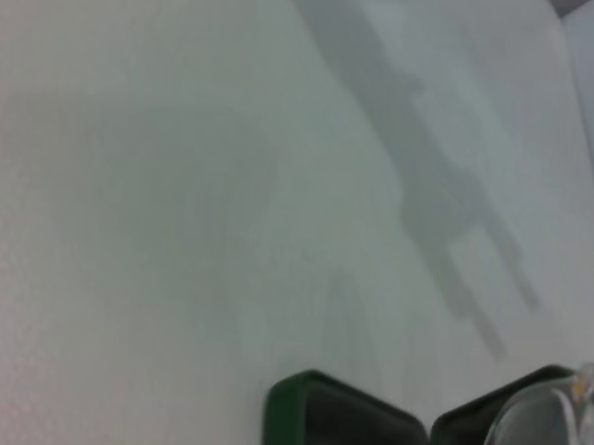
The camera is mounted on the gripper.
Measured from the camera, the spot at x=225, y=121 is 28.6 cm away.
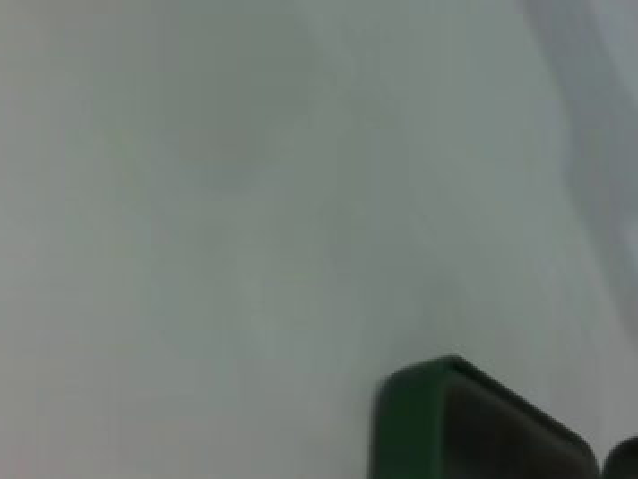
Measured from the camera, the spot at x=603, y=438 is 30.5 cm away.
